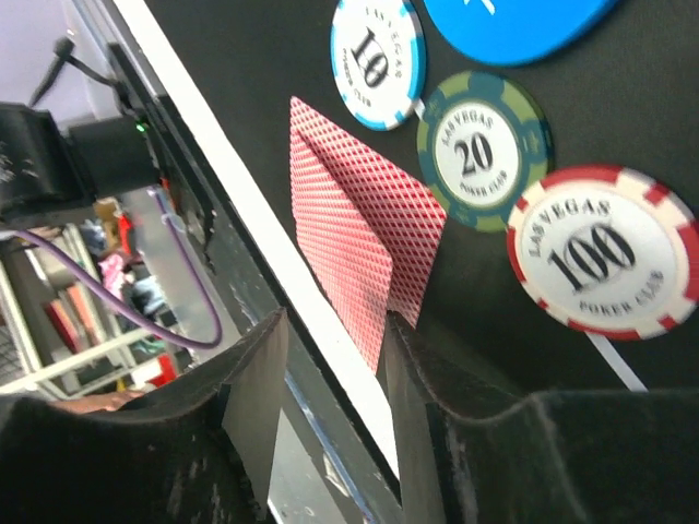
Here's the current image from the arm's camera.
the point at (143, 179) observed depth: 36.8 centimetres
measured distance the point at (512, 112) to the point at (143, 179): 35.0 centimetres
additional distance the point at (310, 170) beyond the point at (512, 112): 8.8 centimetres
the point at (321, 443) depth from viewpoint: 32.1 centimetres
farther of the point at (62, 305) and the point at (309, 469): the point at (62, 305)
line length the point at (309, 469) to the point at (321, 443): 9.2 centimetres
the point at (400, 324) camera distance: 12.8 centimetres
